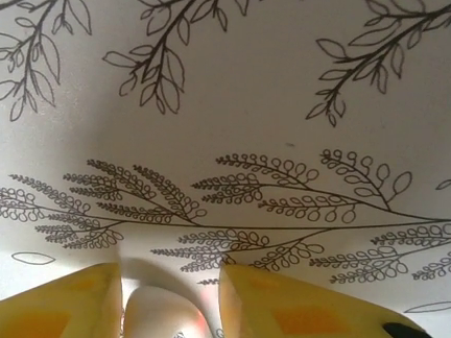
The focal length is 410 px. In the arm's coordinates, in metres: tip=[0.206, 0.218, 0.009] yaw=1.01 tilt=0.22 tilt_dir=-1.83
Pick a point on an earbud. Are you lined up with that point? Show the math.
Earbud: at (159, 313)
Going straight down, the gripper lands at: (171, 280)
Error right in the image ≈ -0.002 m
Error up in the image ≈ -0.005 m
Image right, in the arm's axes = (cos(yaw), sin(yaw)) = (cos(1.01), sin(1.01)) = (0.532, 0.847)
Image up, in the arm's axes = (-sin(yaw), cos(yaw)) = (-0.847, 0.532)
Move = error right × image right + error up × image up = -0.002 × (0.532, 0.847) + (-0.005) × (-0.847, 0.532) = (0.003, -0.004) m
Target = tip + move = (0.206, 0.218) + (0.003, -0.004) = (0.209, 0.214) m
Distance to move = √(0.003² + (-0.004)²) = 0.005 m
Lined up (within 0.02 m)? 0.005 < 0.02, so yes
